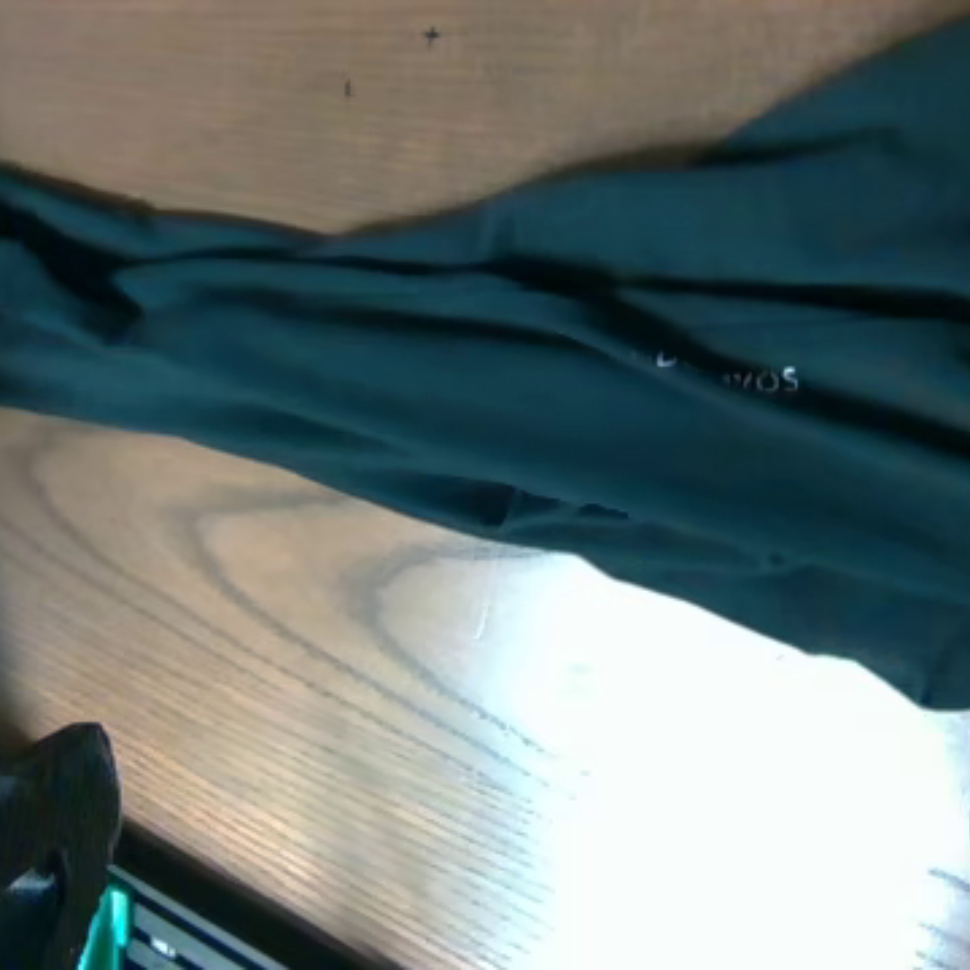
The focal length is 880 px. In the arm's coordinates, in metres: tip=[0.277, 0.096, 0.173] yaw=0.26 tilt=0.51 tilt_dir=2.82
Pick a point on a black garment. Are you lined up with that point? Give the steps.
Black garment: at (882, 375)
Spot straight below the gripper: (803, 526)
Error right in the picture ≈ 0.017 m
Error up in the picture ≈ 0.042 m
Picture right, in the arm's axes = (cos(yaw), sin(yaw)) = (cos(0.26), sin(0.26)) = (0.966, 0.257)
Picture up, in the arm's axes = (-sin(yaw), cos(yaw)) = (-0.257, 0.966)
Move = error right × picture right + error up × picture up = 0.017 × (0.966, 0.257) + 0.042 × (-0.257, 0.966) = (0.006, 0.045) m
New position = tip + move = (0.277, 0.096) + (0.006, 0.045) = (0.283, 0.141) m
Length of the move = √(0.006² + 0.045²) = 0.045 m
Lined up (within 0.02 m)? 0.045 ≥ 0.02, so no
